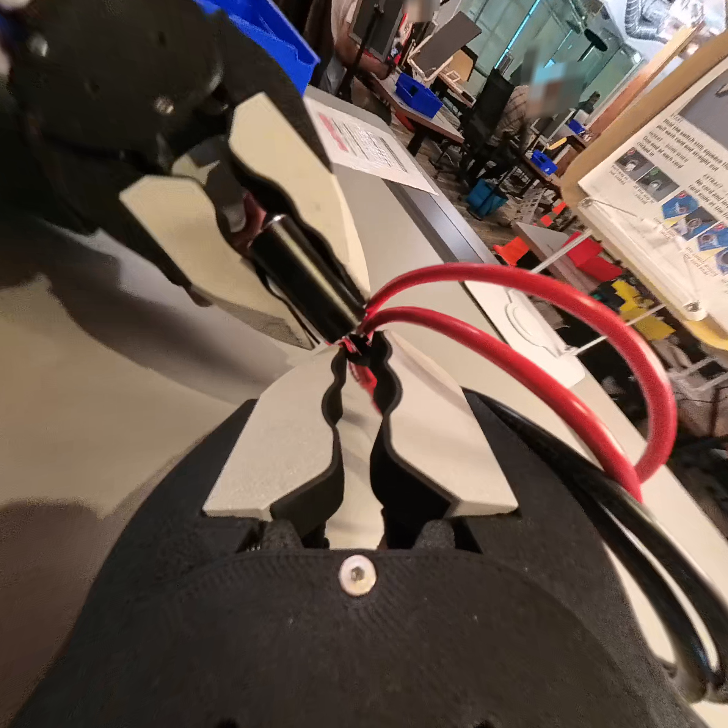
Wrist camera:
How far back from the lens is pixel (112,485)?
0.154 meters

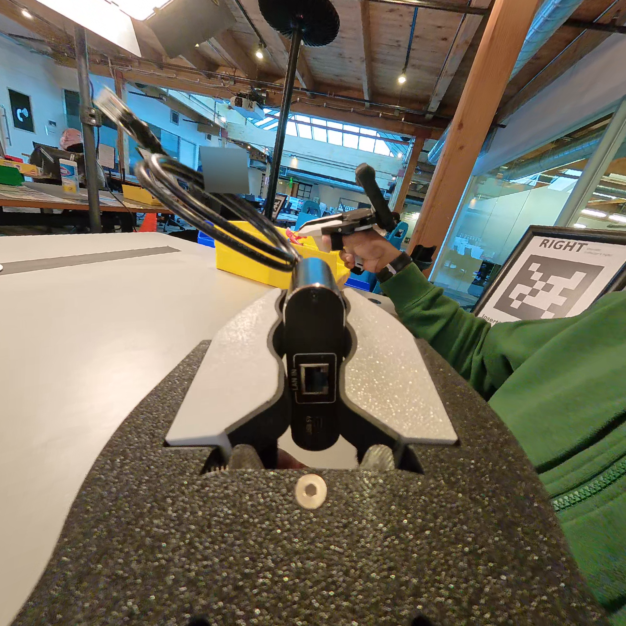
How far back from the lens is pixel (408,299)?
0.505 meters

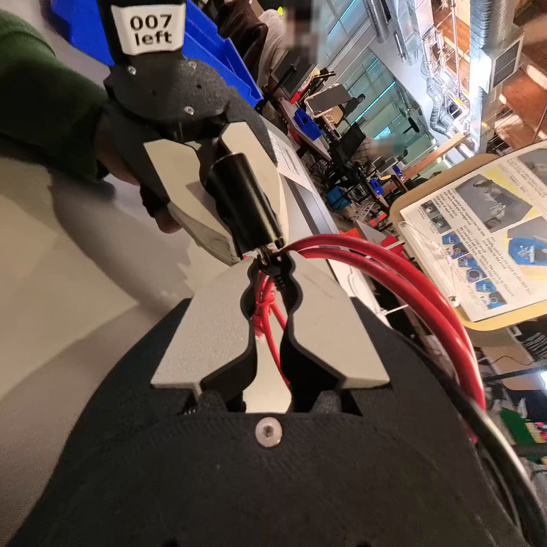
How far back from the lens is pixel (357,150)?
3.698 meters

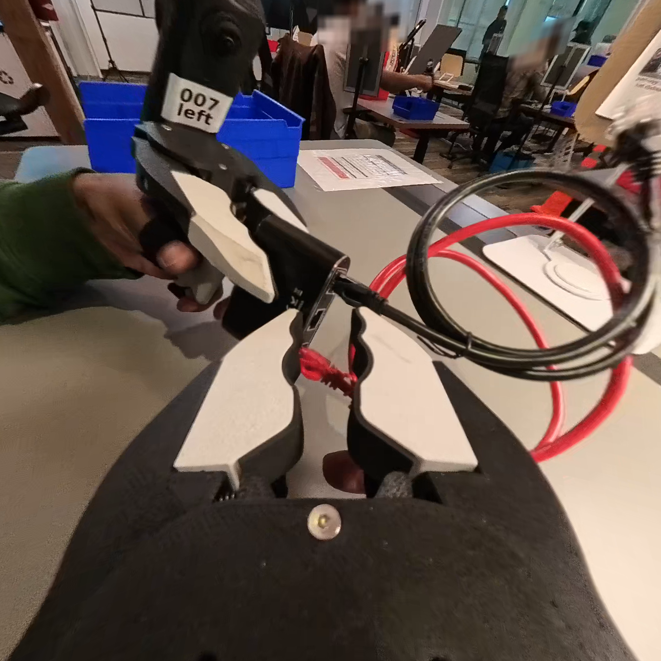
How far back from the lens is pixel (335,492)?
0.184 meters

